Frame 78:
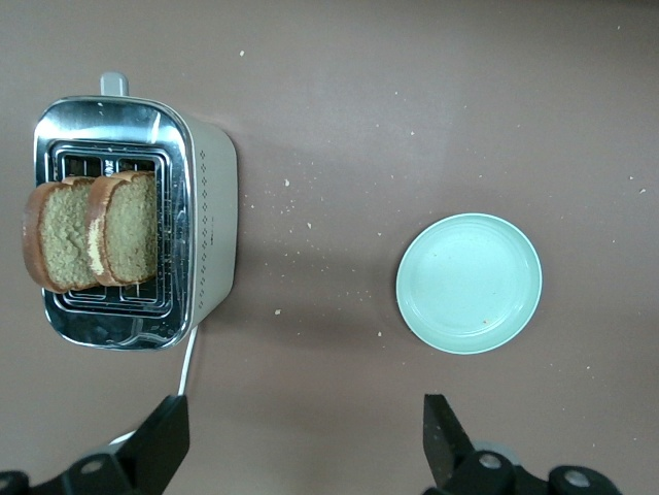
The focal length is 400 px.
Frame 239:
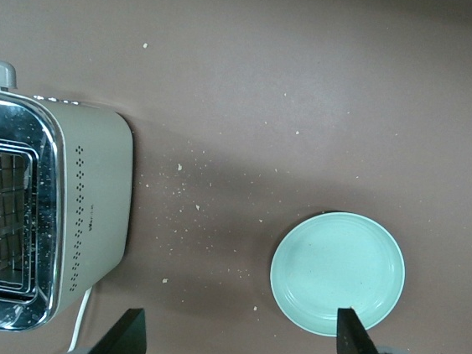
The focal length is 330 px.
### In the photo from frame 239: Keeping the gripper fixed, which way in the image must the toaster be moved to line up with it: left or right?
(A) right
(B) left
A

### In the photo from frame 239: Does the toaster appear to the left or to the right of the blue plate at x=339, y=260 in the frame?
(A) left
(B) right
A

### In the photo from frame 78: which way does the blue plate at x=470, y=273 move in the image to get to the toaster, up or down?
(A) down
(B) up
B

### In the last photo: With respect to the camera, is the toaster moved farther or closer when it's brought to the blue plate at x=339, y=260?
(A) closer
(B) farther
B

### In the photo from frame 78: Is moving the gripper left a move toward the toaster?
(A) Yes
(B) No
A

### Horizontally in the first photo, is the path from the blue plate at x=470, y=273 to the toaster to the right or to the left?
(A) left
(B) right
A

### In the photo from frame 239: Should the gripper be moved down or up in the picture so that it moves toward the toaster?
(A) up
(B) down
A

